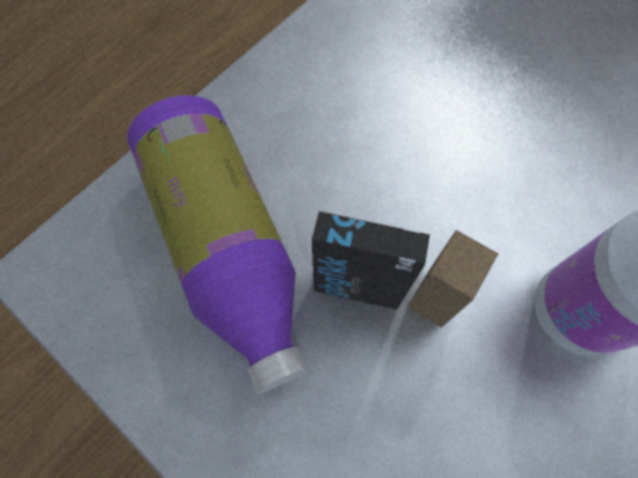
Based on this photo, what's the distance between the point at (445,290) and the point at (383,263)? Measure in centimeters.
4
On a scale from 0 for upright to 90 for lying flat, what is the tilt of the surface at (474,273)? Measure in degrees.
90
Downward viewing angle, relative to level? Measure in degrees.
68
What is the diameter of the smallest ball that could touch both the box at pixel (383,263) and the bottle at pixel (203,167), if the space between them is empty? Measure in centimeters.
1
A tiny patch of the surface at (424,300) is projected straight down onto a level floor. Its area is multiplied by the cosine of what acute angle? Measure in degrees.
90
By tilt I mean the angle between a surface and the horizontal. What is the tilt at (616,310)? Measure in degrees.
90
